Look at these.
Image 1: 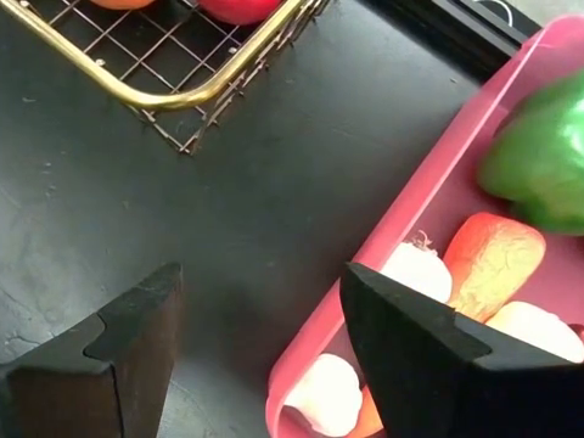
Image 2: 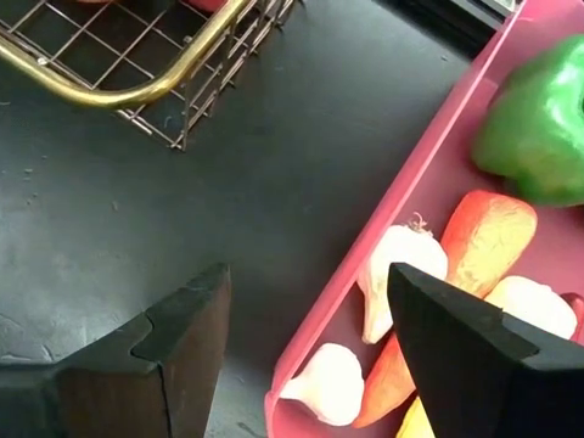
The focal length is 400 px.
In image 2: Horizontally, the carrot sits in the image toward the right.
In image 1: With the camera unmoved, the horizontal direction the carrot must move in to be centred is left.
